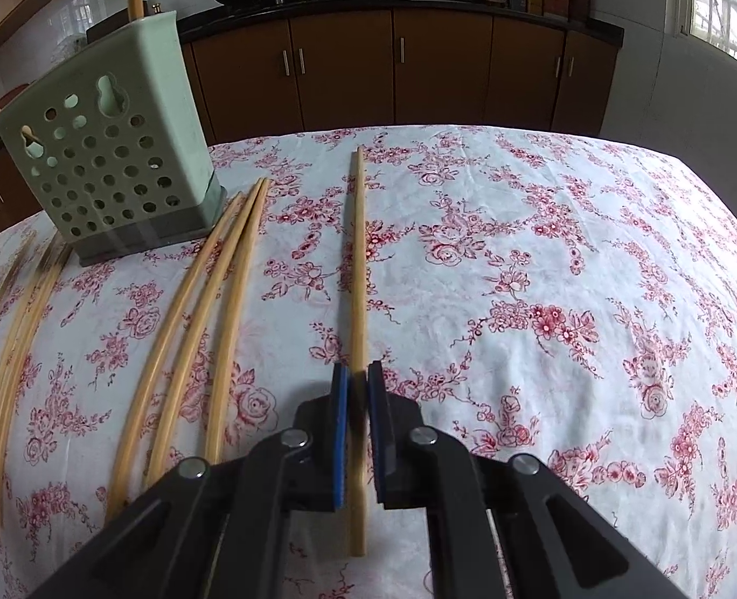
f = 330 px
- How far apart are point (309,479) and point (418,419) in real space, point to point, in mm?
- ~37 mm
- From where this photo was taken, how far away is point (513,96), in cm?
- The depth is 115.5 cm.
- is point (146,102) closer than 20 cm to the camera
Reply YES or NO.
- YES.
